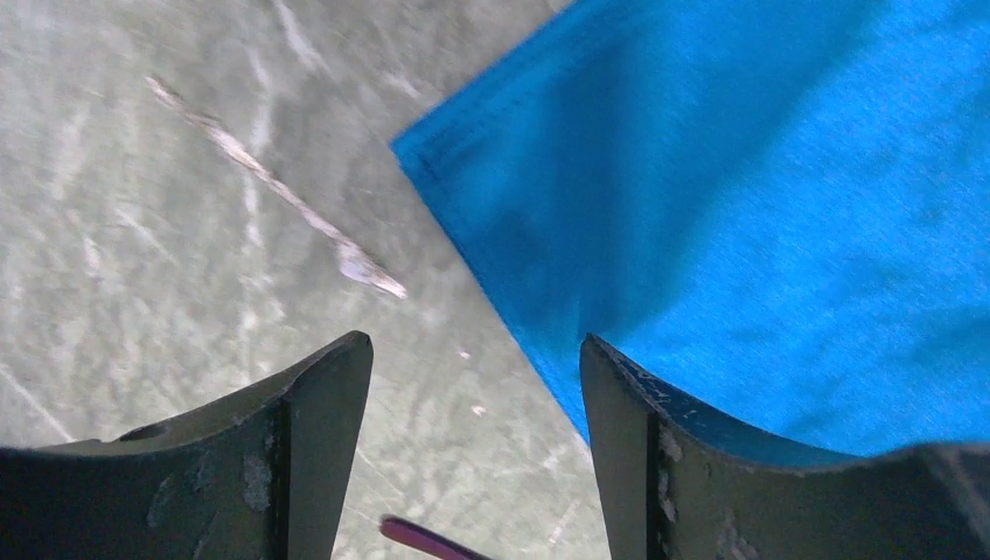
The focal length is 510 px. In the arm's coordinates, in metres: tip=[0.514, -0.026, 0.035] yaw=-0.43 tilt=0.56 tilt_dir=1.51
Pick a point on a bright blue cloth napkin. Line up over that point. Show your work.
Bright blue cloth napkin: pixel (699, 177)
Going straight down, the gripper lands at: (487, 316)
Error right in the picture ~ 0.059 m
Error up in the picture ~ 0.048 m
Picture right, in the arm's axes = (cos(yaw), sin(yaw)) = (cos(-0.43), sin(-0.43)) = (0.909, -0.417)
Picture up, in the arm's axes = (-sin(yaw), cos(yaw)) = (0.417, 0.909)
Move = error right * picture right + error up * picture up = 0.059 * (0.909, -0.417) + 0.048 * (0.417, 0.909) = (0.074, 0.019) m
Goal = tip + move = (0.514, -0.026) + (0.074, 0.019) = (0.588, -0.007) m
Length of the move = sqrt(0.074**2 + 0.019**2) = 0.076 m
Lined up before the move (within 0.02 m)? 0.076 >= 0.02, so no
